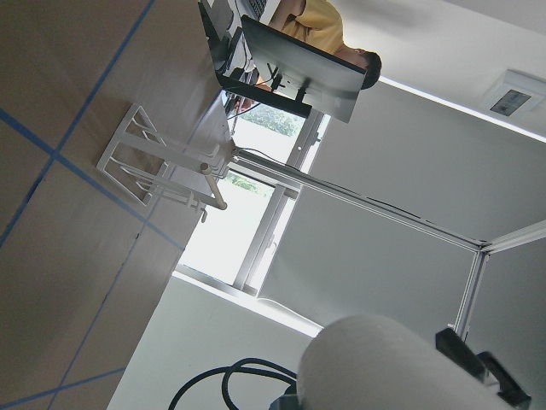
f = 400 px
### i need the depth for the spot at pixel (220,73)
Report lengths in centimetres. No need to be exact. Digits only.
118

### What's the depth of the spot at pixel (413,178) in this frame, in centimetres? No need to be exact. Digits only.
269

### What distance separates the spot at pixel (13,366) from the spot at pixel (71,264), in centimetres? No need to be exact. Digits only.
18

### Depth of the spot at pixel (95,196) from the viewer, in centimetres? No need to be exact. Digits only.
69

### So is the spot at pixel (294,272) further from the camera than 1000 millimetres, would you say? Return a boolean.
true

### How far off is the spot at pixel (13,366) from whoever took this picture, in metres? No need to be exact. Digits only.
0.65

